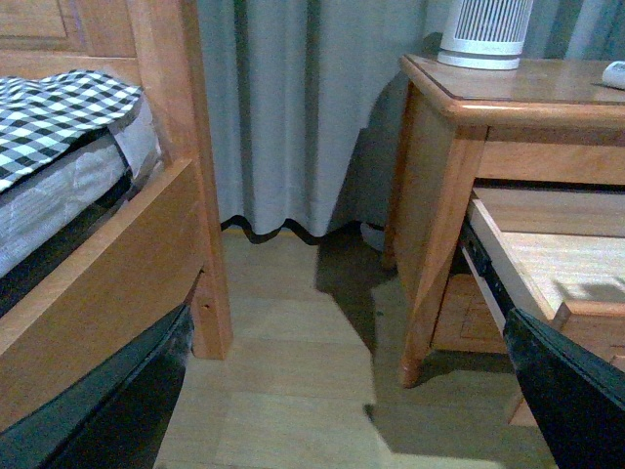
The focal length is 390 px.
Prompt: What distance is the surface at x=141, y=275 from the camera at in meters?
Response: 0.385

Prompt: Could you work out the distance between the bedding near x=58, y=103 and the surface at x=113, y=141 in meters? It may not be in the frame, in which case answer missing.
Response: 0.059

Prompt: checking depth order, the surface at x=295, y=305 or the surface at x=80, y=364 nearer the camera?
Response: surface at x=80, y=364

